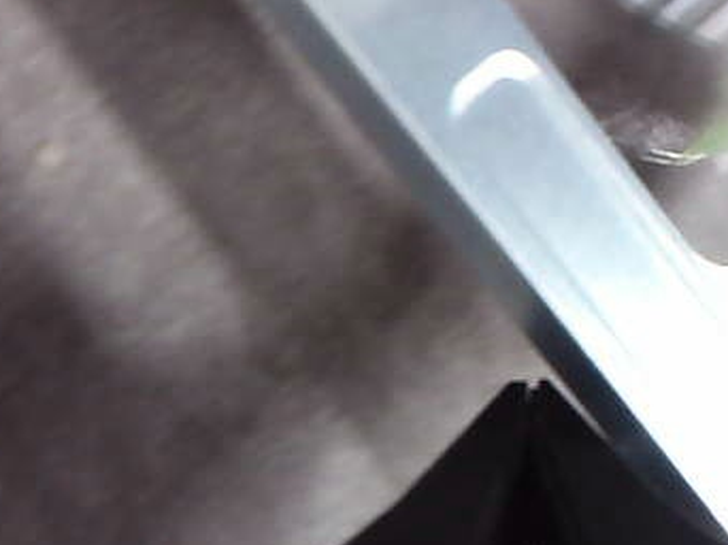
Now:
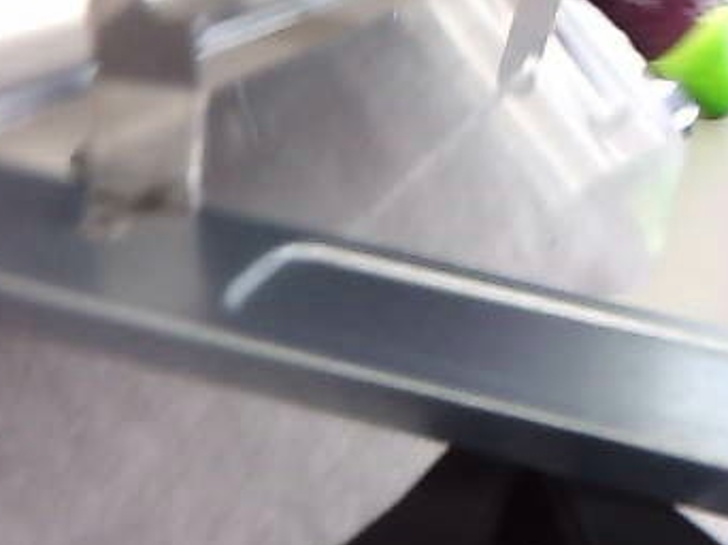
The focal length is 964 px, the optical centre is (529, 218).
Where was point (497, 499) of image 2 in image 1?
on the gripper
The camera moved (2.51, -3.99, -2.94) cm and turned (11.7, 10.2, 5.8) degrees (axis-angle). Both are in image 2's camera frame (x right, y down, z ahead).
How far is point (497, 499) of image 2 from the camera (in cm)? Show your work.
Match in image 1: it moves with the camera, so can't triangulate
Depth by eye ≈ 9.7 cm
